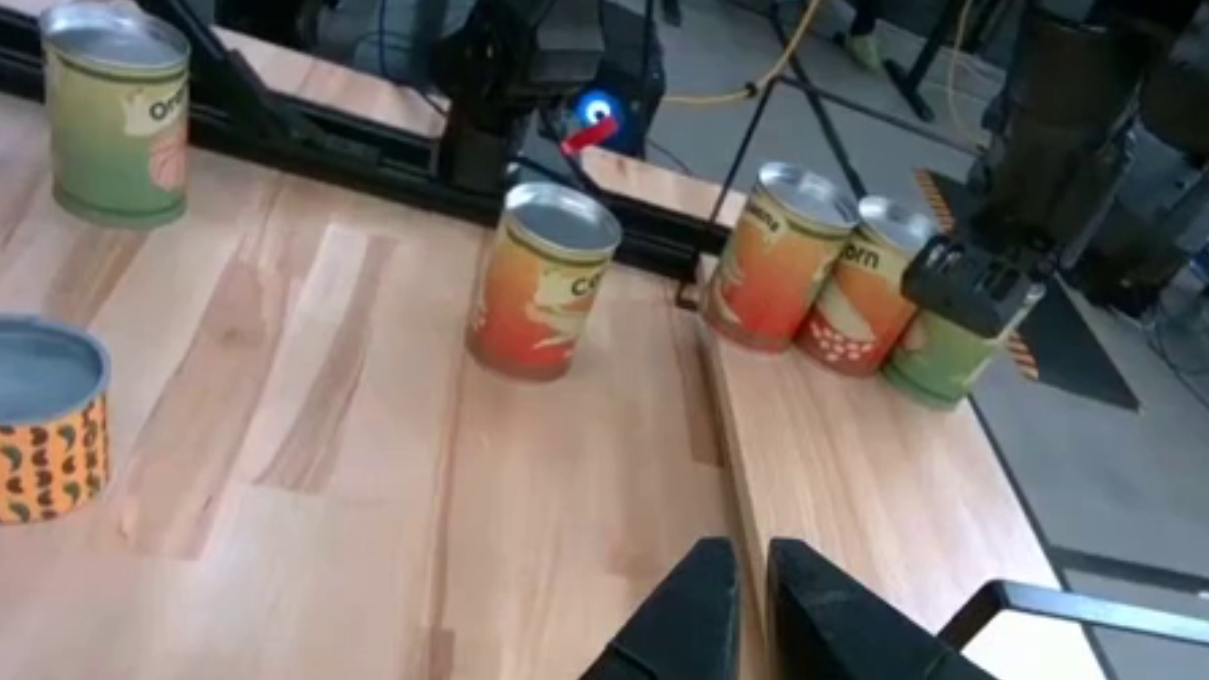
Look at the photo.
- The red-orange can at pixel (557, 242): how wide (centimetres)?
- Approx. 6.1 cm
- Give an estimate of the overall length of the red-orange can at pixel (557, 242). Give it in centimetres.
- Approx. 11.1 cm
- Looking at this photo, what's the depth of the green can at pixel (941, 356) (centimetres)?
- Approx. 57.9 cm
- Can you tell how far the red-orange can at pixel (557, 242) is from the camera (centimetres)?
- Approx. 47.8 cm
